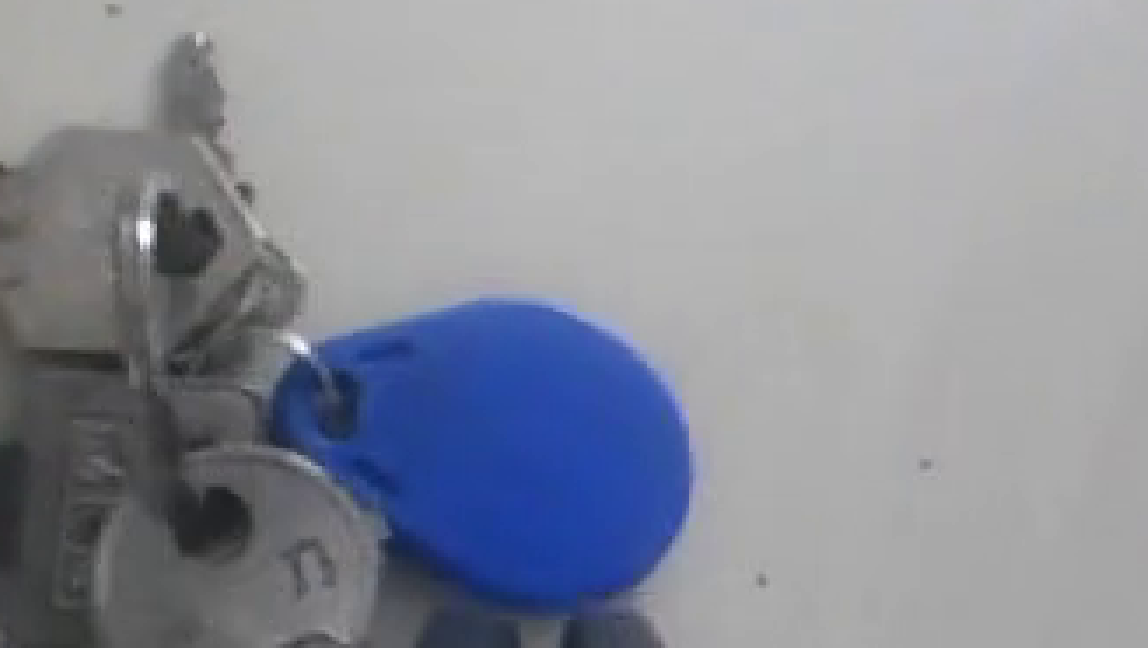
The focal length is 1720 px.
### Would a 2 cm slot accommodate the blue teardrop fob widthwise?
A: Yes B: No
B

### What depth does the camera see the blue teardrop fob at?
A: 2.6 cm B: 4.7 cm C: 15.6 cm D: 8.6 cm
C

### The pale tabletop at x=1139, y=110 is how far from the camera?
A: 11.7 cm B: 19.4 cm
B

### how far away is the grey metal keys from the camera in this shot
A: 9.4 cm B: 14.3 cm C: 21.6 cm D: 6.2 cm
B

